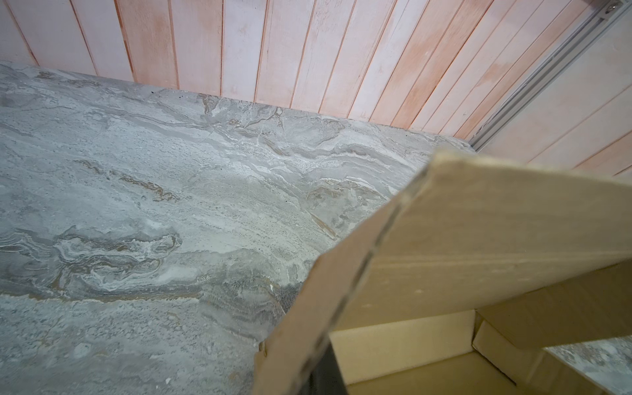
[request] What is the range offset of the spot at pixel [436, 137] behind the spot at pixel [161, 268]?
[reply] Roughly 41.4 centimeters.
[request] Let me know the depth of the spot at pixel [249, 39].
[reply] Roughly 38.0 centimeters.
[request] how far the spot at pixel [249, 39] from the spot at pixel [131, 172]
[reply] Roughly 27.6 centimeters.
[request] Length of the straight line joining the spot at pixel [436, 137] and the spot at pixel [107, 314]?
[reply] Roughly 75.5 centimeters.
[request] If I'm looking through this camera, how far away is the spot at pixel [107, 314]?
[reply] Roughly 19.4 centimeters.
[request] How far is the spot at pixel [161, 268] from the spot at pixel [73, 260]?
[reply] Roughly 7.4 centimeters.
